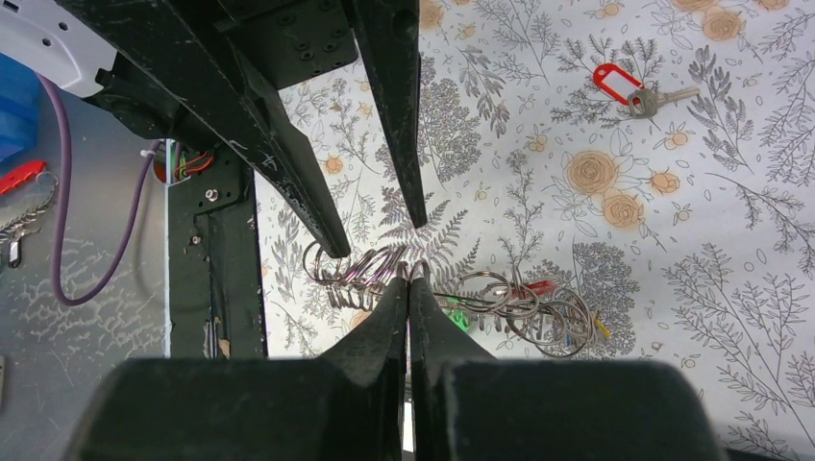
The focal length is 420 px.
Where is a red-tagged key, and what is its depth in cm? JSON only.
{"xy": [612, 79], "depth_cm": 35.9}
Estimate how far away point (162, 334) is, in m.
0.459
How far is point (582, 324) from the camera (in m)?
0.325
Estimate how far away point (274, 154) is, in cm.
13.9
